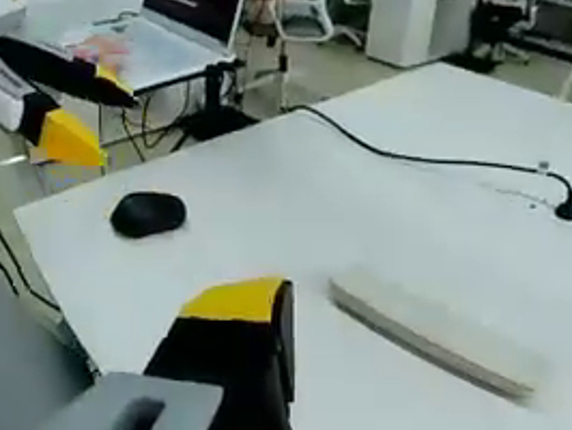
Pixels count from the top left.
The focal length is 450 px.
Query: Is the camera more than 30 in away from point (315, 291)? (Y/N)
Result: N.
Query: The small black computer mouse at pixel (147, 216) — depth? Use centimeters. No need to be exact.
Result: 56 cm.
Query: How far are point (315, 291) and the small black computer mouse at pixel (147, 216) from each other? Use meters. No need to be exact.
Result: 0.22 m.
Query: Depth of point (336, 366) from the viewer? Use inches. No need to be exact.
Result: 17 in.
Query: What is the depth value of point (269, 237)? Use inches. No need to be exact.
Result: 23 in.
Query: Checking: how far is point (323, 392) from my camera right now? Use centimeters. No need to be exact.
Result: 40 cm.
